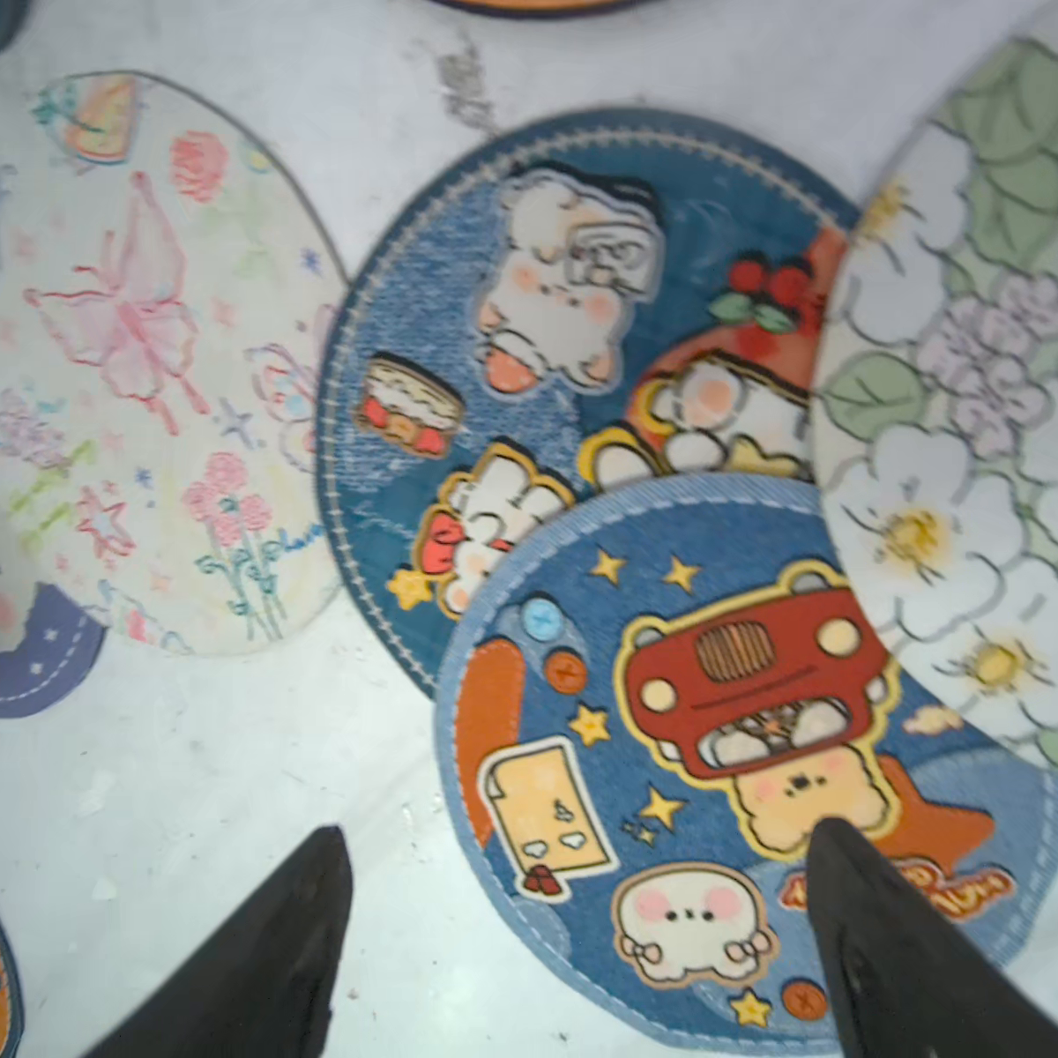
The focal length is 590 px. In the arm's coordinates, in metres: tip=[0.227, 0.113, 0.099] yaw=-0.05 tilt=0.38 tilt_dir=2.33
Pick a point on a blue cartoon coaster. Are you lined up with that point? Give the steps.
Blue cartoon coaster: pixel (681, 703)
Where the gripper would land: (659, 639)
Error right in the picture ≈ 0.008 m
Error up in the picture ≈ -0.019 m
Picture right, in the arm's axes = (cos(yaw), sin(yaw)) = (cos(-0.05), sin(-0.05)) = (0.999, -0.050)
Picture up, in the arm's axes = (-sin(yaw), cos(yaw)) = (0.050, 0.999)
Move = error right × picture right + error up × picture up = 0.008 × (0.999, -0.050) + (-0.019) × (0.050, 0.999) = (0.007, -0.019) m
New position = tip + move = (0.227, 0.113) + (0.007, -0.019) = (0.234, 0.094) m
Length of the move = √(0.007² + (-0.019)²) = 0.02025 m
Lined up (within 0.02 m)? 0.02025 ≥ 0.02, so no
